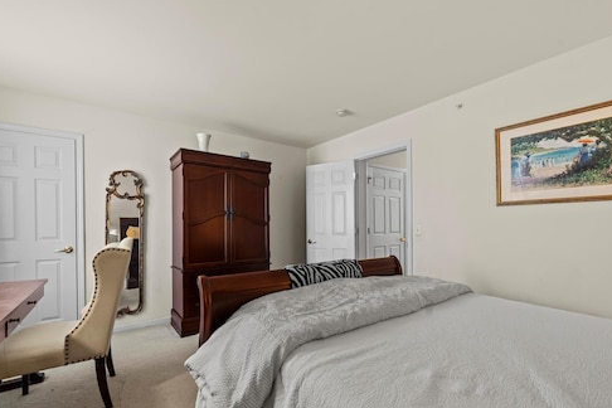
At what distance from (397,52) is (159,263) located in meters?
3.24

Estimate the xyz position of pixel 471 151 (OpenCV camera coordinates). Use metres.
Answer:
(1.53, -0.47, 2.84)

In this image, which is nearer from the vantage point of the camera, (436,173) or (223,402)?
(223,402)

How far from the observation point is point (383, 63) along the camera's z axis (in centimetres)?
248

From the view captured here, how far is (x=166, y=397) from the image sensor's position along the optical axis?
1985 millimetres

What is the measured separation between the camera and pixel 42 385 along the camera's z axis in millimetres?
2081

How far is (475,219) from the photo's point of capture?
2.77 m

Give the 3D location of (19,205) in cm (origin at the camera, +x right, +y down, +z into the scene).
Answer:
(-270, 3, 285)

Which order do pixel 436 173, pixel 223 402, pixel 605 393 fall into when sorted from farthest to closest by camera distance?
pixel 436 173 > pixel 223 402 > pixel 605 393

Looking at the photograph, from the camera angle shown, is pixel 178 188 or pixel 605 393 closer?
pixel 605 393

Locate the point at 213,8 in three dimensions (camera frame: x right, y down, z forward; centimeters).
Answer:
(-55, -114, 187)

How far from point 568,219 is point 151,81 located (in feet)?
11.6

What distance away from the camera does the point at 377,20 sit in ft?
6.47

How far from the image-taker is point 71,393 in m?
2.00

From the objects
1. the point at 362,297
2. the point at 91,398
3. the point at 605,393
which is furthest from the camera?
the point at 91,398

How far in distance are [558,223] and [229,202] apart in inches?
121

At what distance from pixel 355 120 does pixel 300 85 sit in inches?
43.5

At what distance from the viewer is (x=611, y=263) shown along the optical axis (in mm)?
2034

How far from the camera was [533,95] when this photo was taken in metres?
2.47

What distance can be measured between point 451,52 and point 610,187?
4.69 ft

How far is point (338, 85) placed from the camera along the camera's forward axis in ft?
9.28

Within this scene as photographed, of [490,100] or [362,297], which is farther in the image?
[490,100]

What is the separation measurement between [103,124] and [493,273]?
415cm
